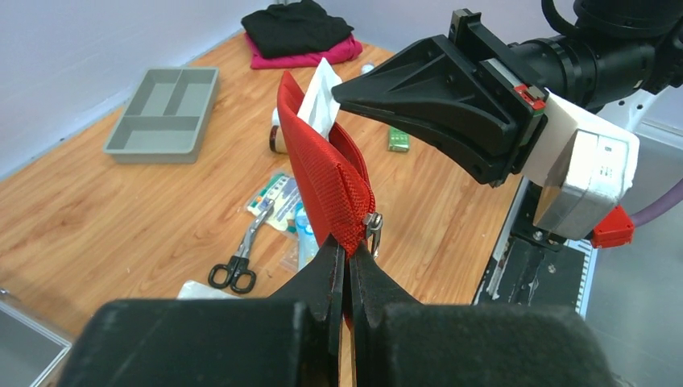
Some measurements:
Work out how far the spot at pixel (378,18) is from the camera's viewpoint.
About 32.9 in.
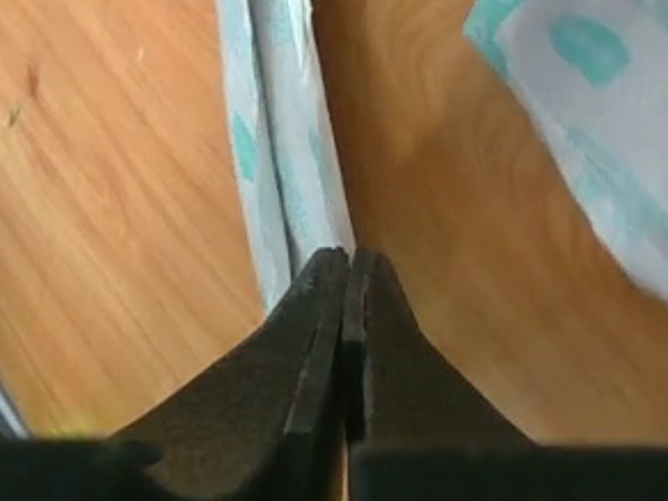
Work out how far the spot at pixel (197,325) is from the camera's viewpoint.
About 8.4 in.
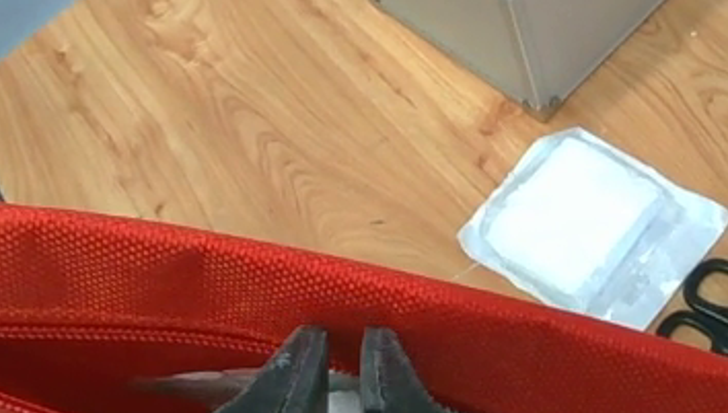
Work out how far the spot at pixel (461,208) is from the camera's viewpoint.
About 19.6 in.
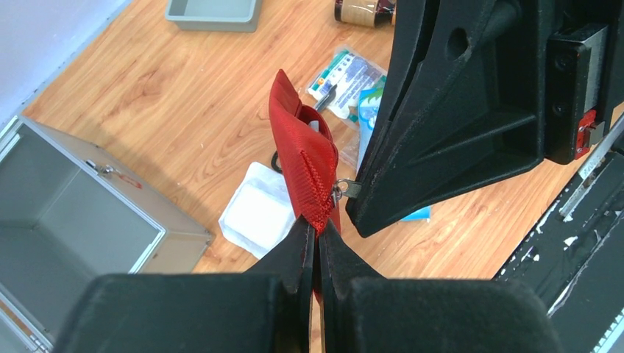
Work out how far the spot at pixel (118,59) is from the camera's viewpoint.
About 20.6 in.
